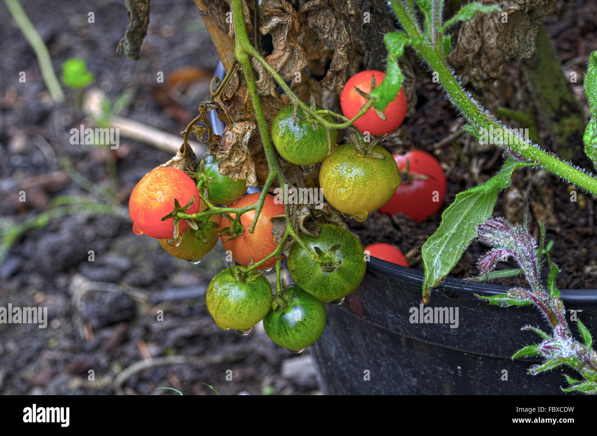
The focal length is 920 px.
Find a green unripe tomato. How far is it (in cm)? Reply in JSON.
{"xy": [324, 276], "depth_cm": 39.3}
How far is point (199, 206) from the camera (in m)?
0.39
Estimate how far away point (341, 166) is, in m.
0.39
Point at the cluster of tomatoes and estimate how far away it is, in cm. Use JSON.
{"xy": [308, 254], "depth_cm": 39.4}
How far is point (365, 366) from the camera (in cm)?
49.4
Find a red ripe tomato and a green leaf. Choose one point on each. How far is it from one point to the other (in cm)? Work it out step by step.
Red ripe tomato: pixel (258, 237), depth ~ 39.8 cm
Green leaf: pixel (463, 225), depth ~ 39.9 cm
Difference across the image ~ 8.9 cm
Depth difference = 39.9 - 39.8 = 0.1 cm
Straight-line distance = sqrt(difference across the image**2 + depth difference**2) = sqrt(8.9**2 + 0.1**2) = 8.9 cm
